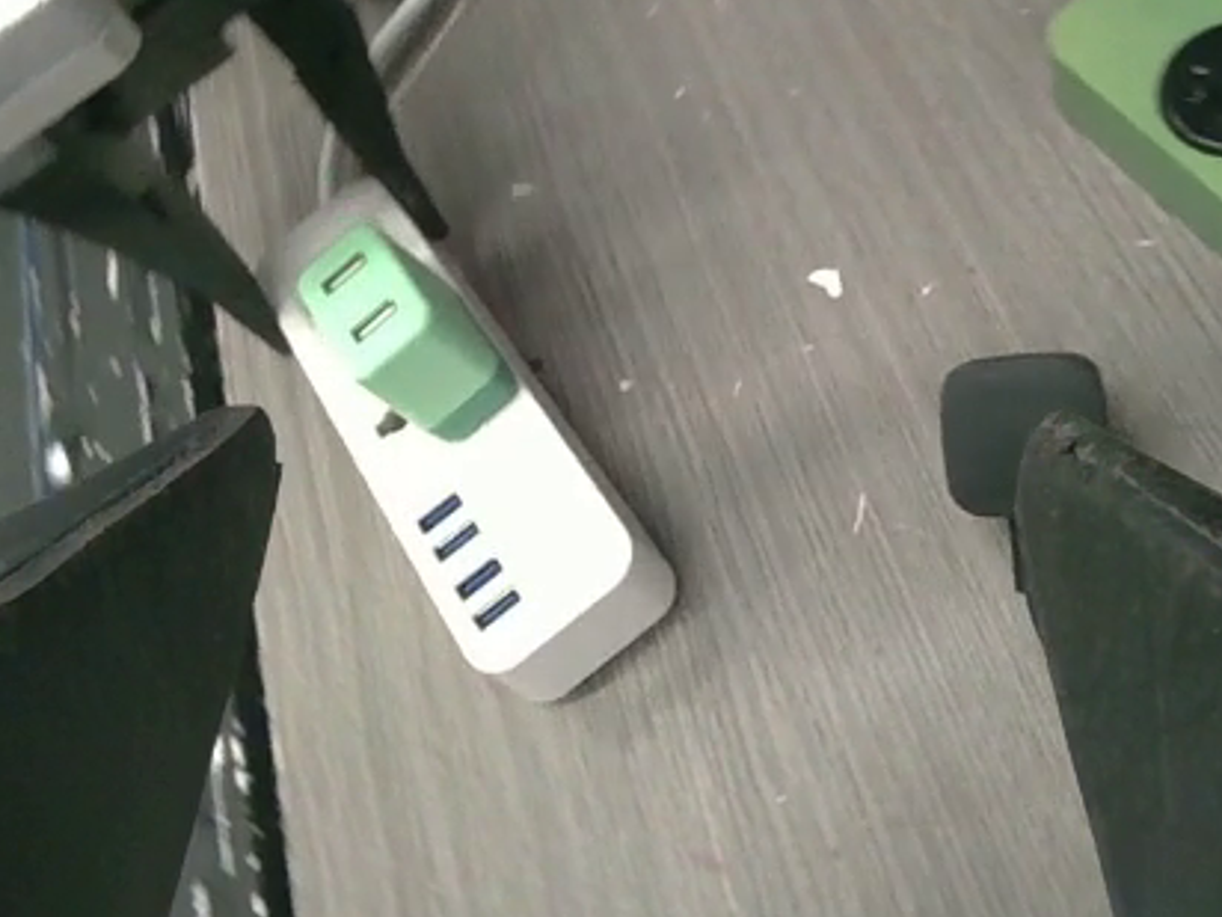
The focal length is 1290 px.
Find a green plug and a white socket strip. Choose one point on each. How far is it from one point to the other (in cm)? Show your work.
Green plug: pixel (392, 316), depth ≈ 29.9 cm
White socket strip: pixel (550, 583), depth ≈ 30.1 cm
Difference across the image ≈ 7.2 cm
Depth difference = 30.1 − 29.9 = 0.2 cm
Straight-line distance = √(difference across the image² + depth difference²) = √(7.2² + 0.2²) = 7.2 cm
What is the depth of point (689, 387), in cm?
35.2
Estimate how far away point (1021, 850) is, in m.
0.277
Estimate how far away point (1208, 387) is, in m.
0.303
